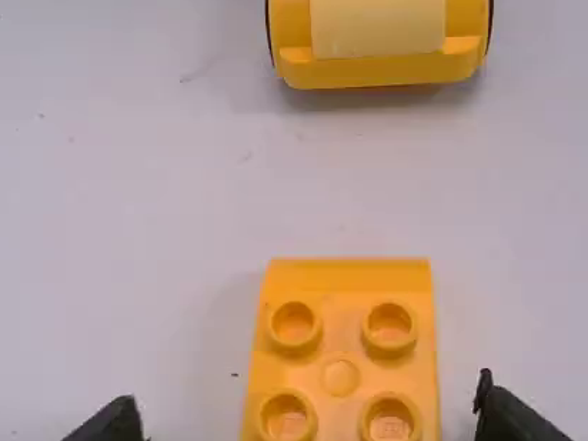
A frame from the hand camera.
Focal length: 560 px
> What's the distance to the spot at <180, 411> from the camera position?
113 mm
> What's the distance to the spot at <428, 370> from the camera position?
90 mm
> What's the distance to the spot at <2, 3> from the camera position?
215 mm
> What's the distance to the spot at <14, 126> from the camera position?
172 mm
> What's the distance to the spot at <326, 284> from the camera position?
102 mm
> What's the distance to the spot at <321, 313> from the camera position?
98 mm
